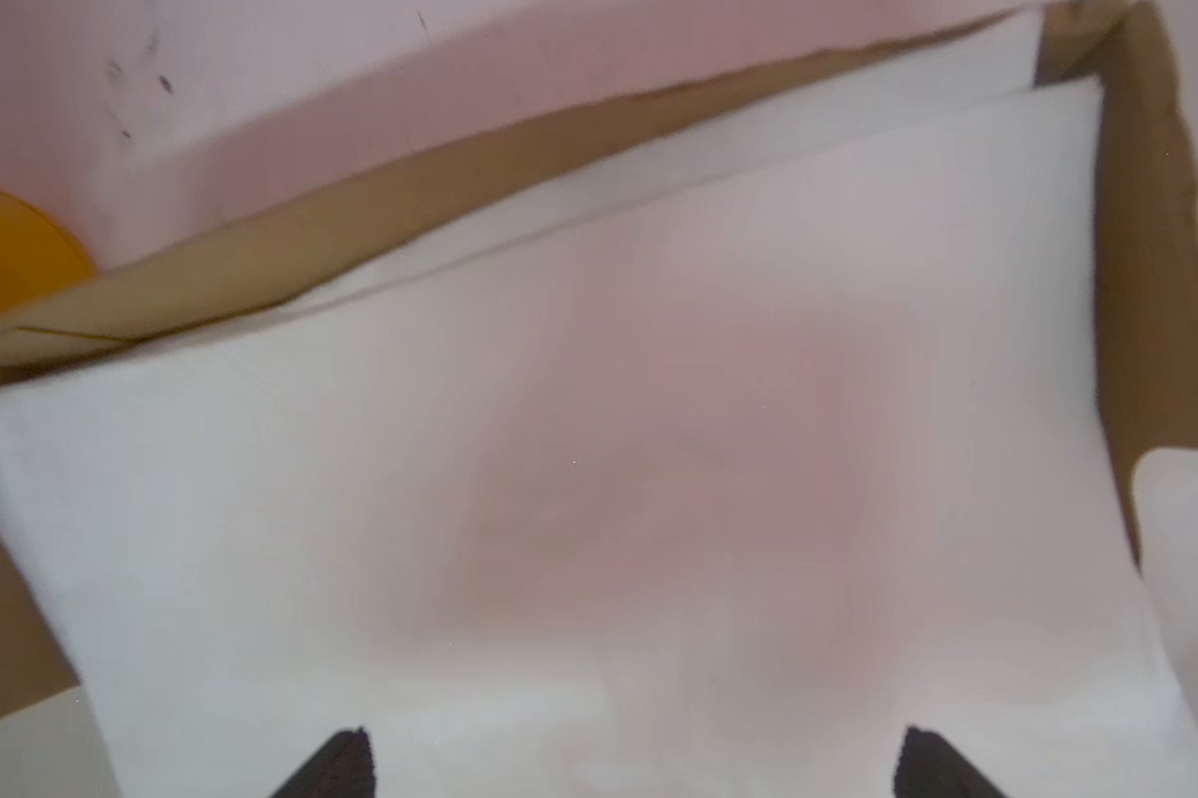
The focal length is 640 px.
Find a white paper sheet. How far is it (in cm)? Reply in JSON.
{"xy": [654, 506], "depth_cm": 11.7}
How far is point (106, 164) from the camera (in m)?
0.172
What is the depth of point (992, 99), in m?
0.101
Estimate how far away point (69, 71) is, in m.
0.174
